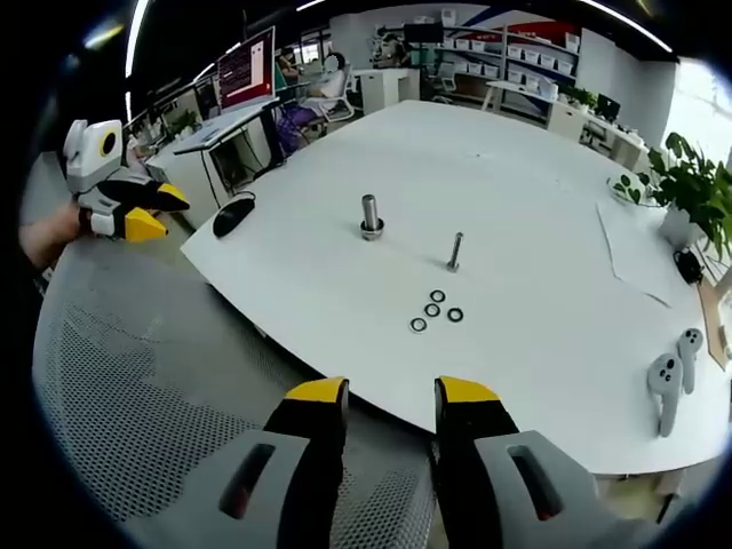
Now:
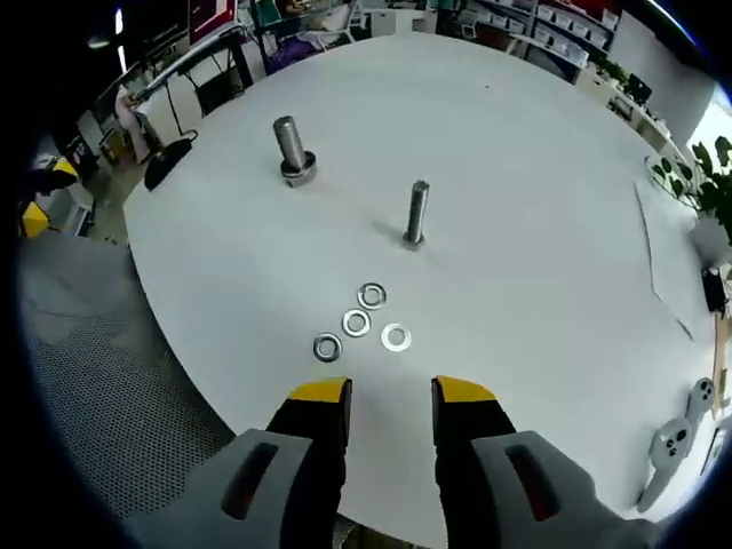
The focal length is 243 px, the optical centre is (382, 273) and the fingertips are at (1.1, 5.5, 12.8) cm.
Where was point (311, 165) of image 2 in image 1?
[382, 227]
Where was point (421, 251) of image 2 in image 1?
[458, 272]
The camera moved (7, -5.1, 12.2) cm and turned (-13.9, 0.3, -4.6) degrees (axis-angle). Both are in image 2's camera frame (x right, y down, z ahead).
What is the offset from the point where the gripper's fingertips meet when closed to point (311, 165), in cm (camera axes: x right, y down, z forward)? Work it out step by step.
Match in image 1: (382, 227)
Lens distortion: too large to triangulate
Estimated depth ≈ 20.0 cm
Right of the camera ≈ -6.5 cm
Down from the camera ≈ -10.0 cm
From the fingertips = (right, down, depth) − fingertips = (-6.5, -10.0, 20.0) − (1.1, 5.5, 12.8) = (-7.6, -15.5, 7.2) cm
Would the fingertips close on that exact spot? no
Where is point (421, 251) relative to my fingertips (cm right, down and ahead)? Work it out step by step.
Match in image 1: (458, 272)
Lens distortion: small
With the camera's turn undone = (458, 272) rotated by (13.9, -0.3, 4.6) degrees = (461, 218)
Disparity in x = 461 − 421 = 40 px
Pixels from centre = 461 − 382 = 79 px
Depth = (focal length × move right − pixels from centre × move ahead) / disparity = (243 × 7 − 79 × 12.2) / 40 = (1701 − 963.8) / 40 = 737.2 / 40 = 18.4 cm
Right of the camera = (x − centre x) × depth / focal length = (421 − 382) × 18.4 / 243 = 3.0 cm
Down from the camera = (y − centre y) × depth / focal length = (251 − 273) × 18.4 / 243 = -1.7 cm
From the fingertips = (right, down, depth) − fingertips = (3.0, -1.7, 18.4) − (1.1, 5.5, 12.8) = (1.9, -7.2, 5.6) cm
Would the fingertips close on that exact spot? no
